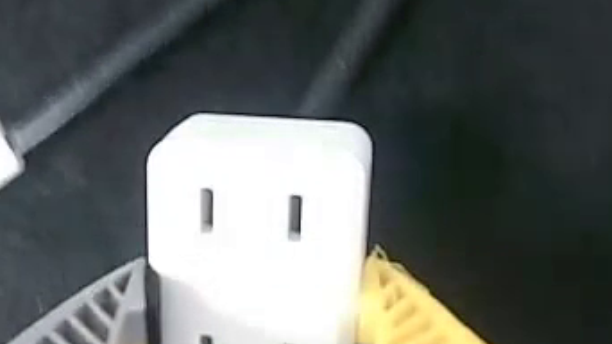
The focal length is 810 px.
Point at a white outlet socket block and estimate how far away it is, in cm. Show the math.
Pixel: (258, 197)
Edges: (159, 295), (355, 304)
Apparent span = sqrt((355 - 159)^2 + (304 - 295)^2) = 196 px
Physical span: about 2.9 cm
Depth = focal length * physical span / apparent span = 810 * 2.9 / 196 = 12.0 cm
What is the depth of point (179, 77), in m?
0.15
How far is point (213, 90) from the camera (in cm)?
15.2
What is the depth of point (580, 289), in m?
0.14
